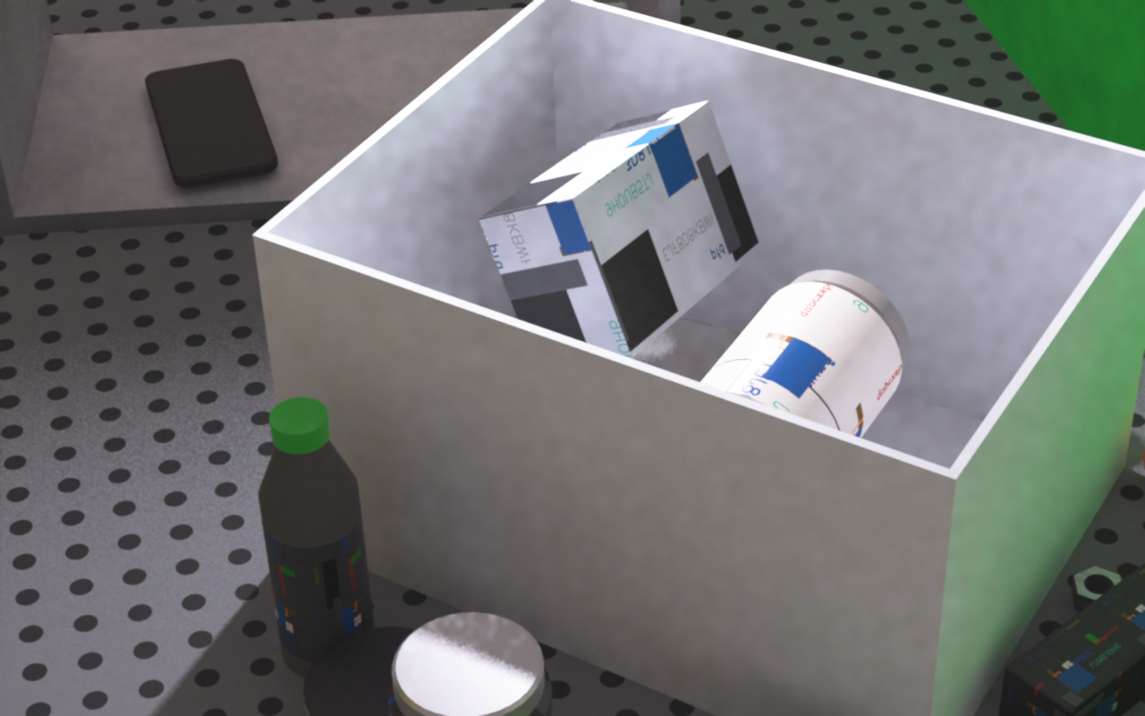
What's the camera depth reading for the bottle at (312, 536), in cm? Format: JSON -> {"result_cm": 117}
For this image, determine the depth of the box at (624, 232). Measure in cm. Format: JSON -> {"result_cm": 123}
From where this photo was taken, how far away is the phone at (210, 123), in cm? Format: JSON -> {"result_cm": 164}
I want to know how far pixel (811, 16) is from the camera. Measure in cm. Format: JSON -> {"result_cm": 179}
